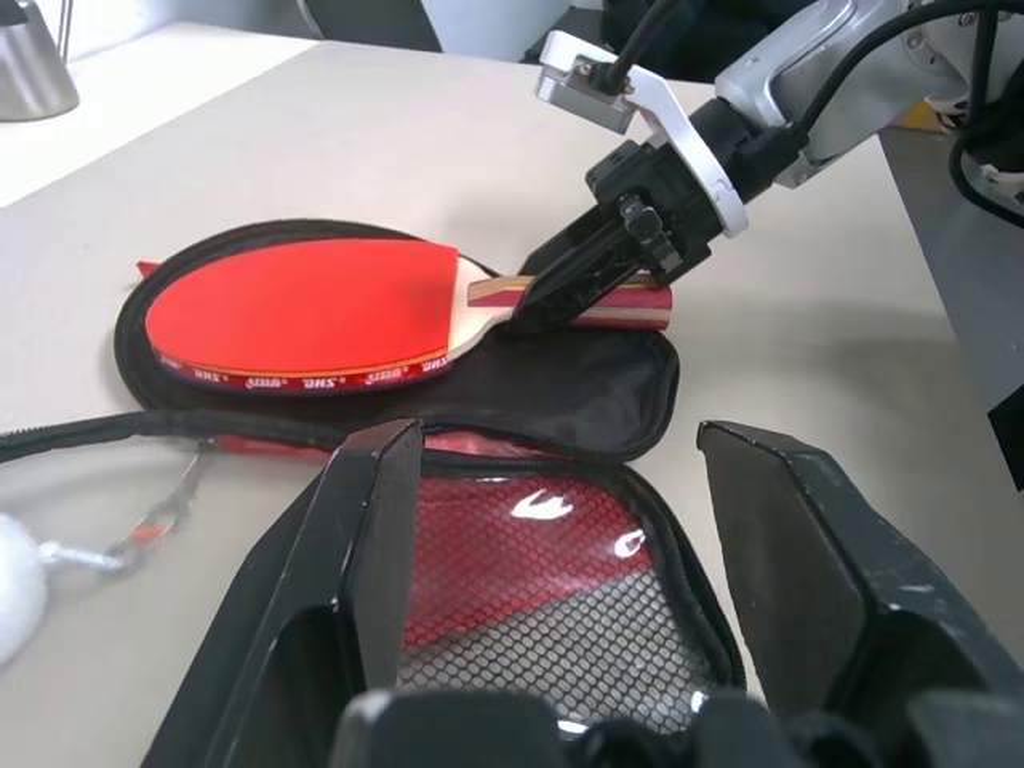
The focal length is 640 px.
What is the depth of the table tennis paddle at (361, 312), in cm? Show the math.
Actual span: about 16.8 cm
Edges: (146, 329), (517, 301)
Apparent span = sqrt((517 - 146)^2 + (329 - 301)^2) = 372 px
Depth = focal length * actual span / apparent span = 640 * 16.8 / 372 = 28.9 cm
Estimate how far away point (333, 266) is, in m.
0.332
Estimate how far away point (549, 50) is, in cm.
23.9
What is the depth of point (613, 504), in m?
0.233
